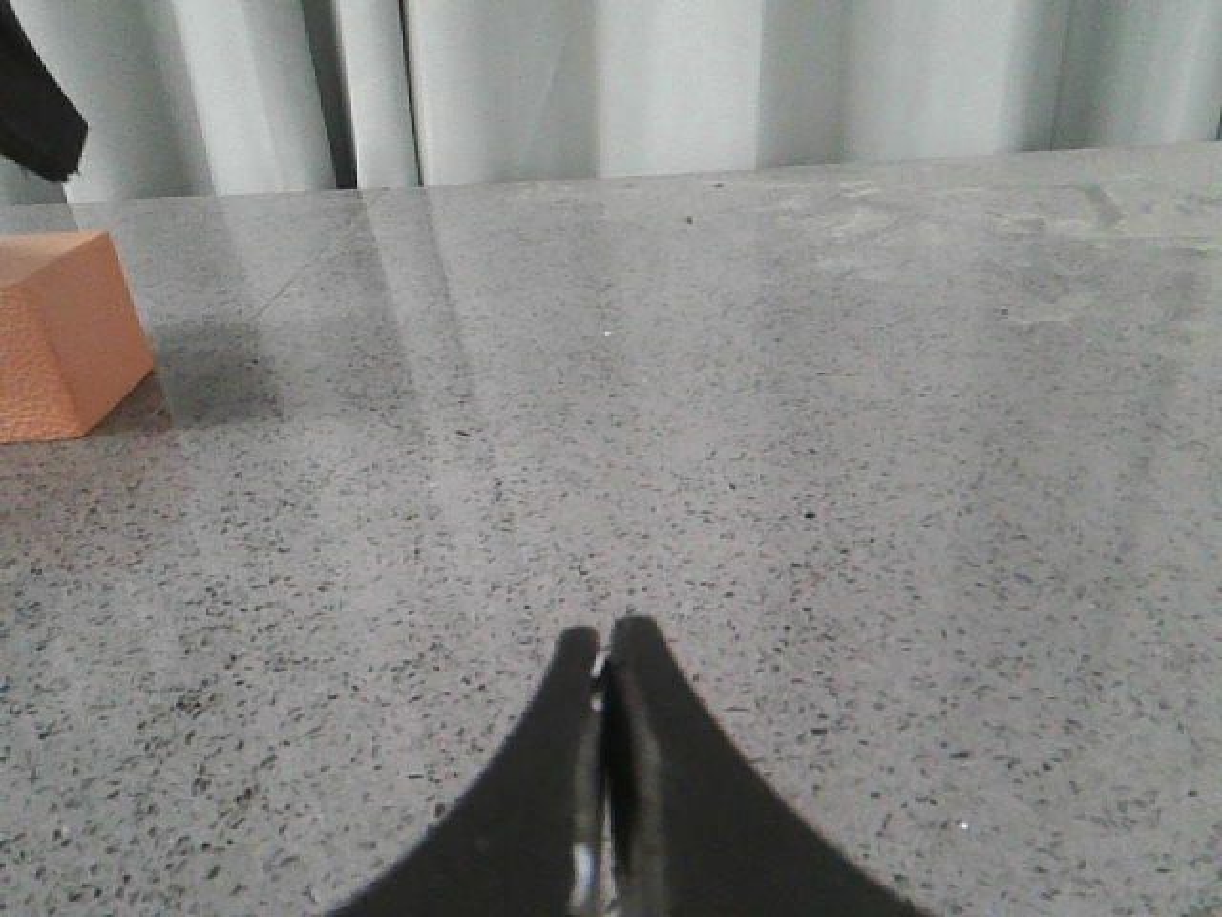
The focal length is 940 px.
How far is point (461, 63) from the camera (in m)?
0.608
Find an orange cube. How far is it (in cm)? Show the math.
Position in the image: (73, 348)
Opposite edges: (77, 232), (77, 436)
Size in the image = 436 - 232 = 204 px
Real size ≈ 7.8 cm
Depth = focal length * real size / size in the image = 940 * 7.8 / 204 = 35.9 cm
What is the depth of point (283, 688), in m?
0.226
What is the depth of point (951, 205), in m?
0.532
